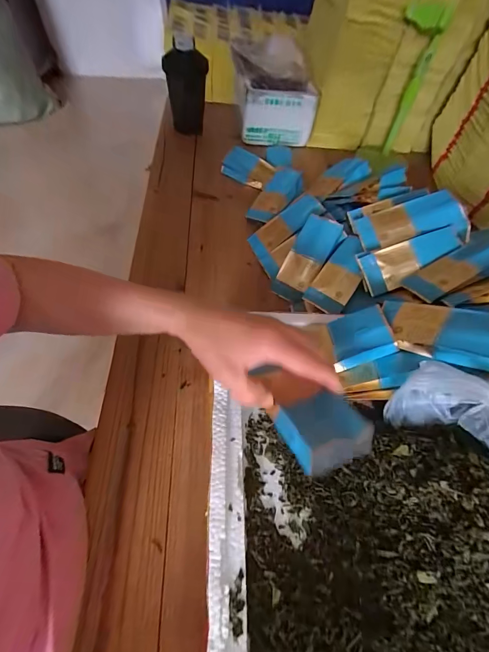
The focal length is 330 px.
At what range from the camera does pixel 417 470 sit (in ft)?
0.971

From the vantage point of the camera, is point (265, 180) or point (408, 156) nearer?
point (265, 180)

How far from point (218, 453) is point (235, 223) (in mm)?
368

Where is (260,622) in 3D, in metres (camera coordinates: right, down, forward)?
(0.013, 0.230, 0.255)

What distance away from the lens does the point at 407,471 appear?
297mm

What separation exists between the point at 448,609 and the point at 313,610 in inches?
4.29

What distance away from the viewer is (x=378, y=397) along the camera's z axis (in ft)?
1.121

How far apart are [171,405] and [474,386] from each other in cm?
30.2

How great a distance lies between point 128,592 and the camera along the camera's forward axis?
29.1 cm

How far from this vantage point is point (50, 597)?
0.838ft

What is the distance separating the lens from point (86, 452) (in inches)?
15.81

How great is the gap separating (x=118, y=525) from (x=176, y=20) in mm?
1970

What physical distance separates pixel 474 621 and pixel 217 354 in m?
0.287

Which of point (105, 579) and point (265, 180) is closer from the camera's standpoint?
point (105, 579)

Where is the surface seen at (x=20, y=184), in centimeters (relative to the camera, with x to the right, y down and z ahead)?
(-125.5, -79.4, 184.5)

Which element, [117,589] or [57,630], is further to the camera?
[117,589]

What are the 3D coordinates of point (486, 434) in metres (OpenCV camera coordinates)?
(0.200, 0.090, 0.272)

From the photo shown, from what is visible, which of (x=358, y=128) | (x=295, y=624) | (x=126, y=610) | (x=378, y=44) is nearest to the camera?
(x=295, y=624)

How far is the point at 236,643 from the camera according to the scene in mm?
240

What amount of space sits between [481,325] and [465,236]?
8.40 inches

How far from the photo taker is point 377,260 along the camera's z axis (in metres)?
0.426

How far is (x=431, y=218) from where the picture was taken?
1.437 feet

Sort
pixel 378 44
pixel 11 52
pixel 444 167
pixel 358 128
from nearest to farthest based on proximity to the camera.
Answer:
1. pixel 378 44
2. pixel 444 167
3. pixel 358 128
4. pixel 11 52
